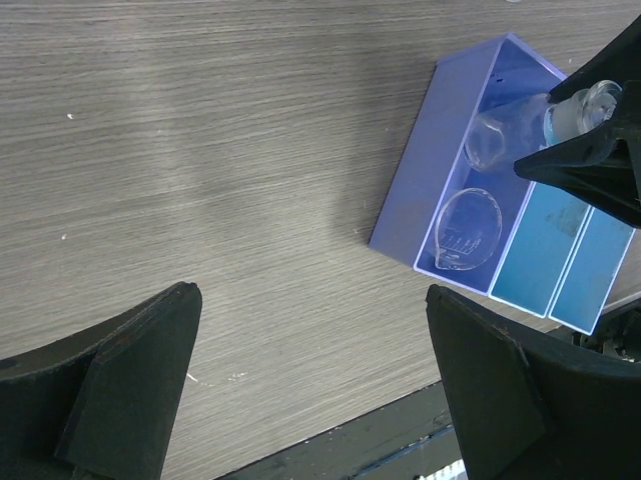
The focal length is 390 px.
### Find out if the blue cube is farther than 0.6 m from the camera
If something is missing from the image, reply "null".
null

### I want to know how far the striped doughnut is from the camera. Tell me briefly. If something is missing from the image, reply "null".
null

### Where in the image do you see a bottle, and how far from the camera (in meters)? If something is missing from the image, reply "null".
521,125, 0.246 m

